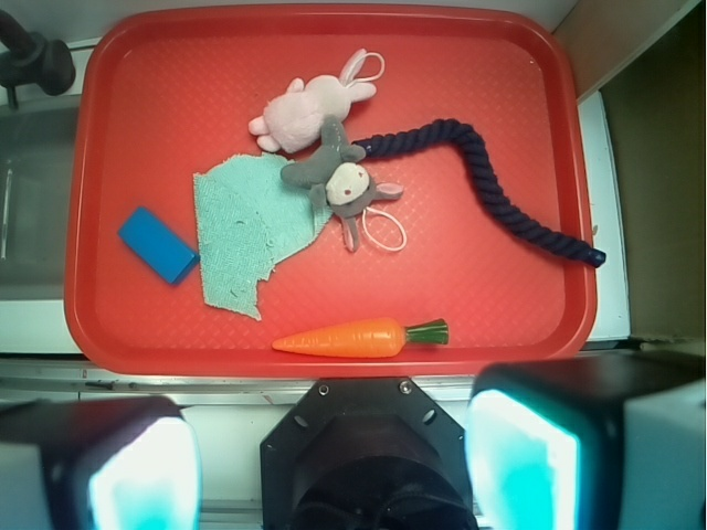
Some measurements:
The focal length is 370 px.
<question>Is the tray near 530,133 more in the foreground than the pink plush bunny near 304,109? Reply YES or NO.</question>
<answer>NO</answer>
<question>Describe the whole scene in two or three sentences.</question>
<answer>A red tray holds a pink plush bunny, a grey plush bunny, a piece of teal cloth, a dark navy rope, a blue block and a toy carrot. The grey bunny lies partly on the cloth, close to the pink one. Dark gripper parts with bright, glowing cyan-white areas are visible at the bottom of the view.</answer>
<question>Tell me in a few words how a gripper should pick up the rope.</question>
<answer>Pinch it across its width</answer>
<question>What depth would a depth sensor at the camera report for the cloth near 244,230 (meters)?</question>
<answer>The camera is 0.276 metres from the cloth near 244,230.</answer>
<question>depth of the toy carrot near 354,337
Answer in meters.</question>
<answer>0.257 metres or so.</answer>
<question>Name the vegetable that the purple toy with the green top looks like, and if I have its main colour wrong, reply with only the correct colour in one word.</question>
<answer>Orange</answer>
